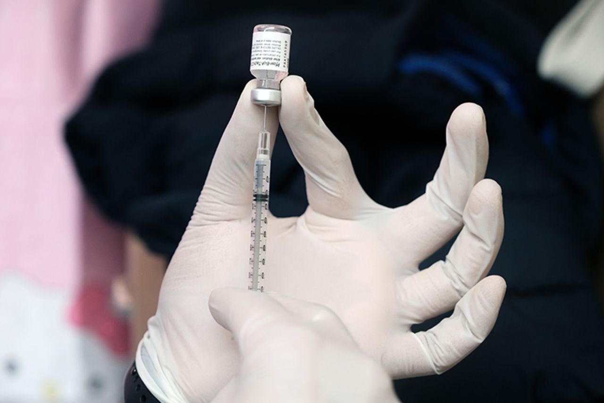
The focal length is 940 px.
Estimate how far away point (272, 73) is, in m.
0.422
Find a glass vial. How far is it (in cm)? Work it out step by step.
Pixel: (269, 62)
Edges: (265, 105), (272, 24)
Size in the image = sqrt((272 - 265)**2 + (105 - 24)**2) = 81 px
Actual size ~ 3.7 cm
Depth = focal length * actual size / size in the image = 940 * 3.7 / 81 = 42.9 cm
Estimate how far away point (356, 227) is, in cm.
45.8
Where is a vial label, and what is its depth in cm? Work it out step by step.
Pixel: (270, 51)
Edges: (259, 69), (281, 32)
Size in the image = sqrt((281 - 259)**2 + (69 - 32)**2) = 43 px
Actual size ~ 1.9 cm
Depth = focal length * actual size / size in the image = 940 * 1.9 / 43 = 41.5 cm
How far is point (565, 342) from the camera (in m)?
0.572
